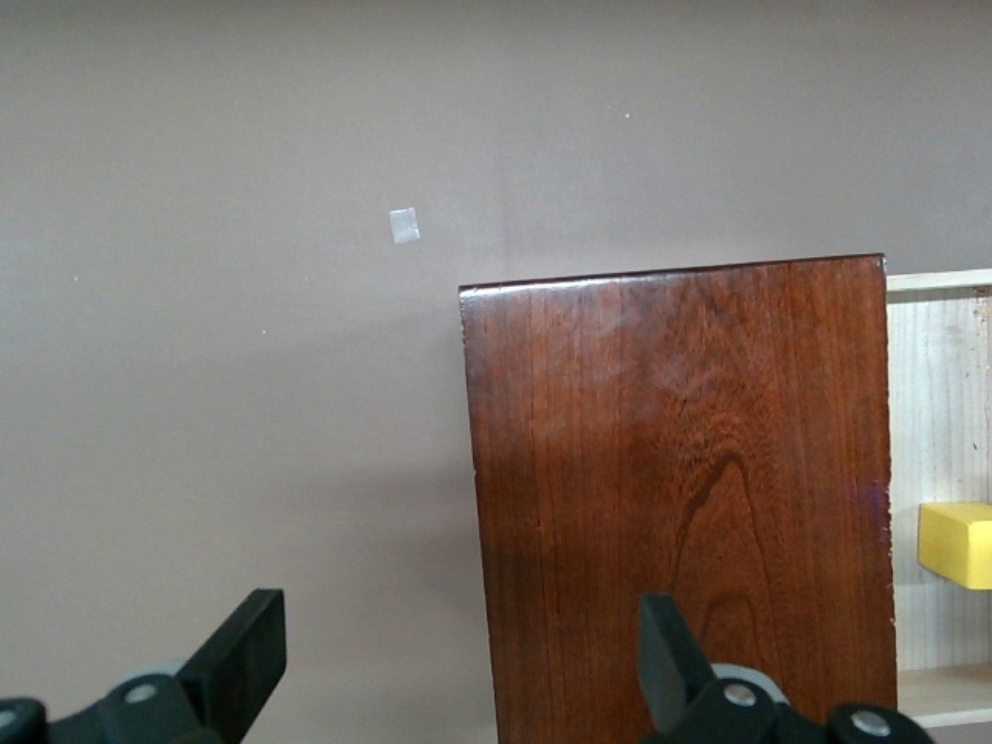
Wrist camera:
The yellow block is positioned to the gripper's right.
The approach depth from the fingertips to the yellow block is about 26.3 cm.
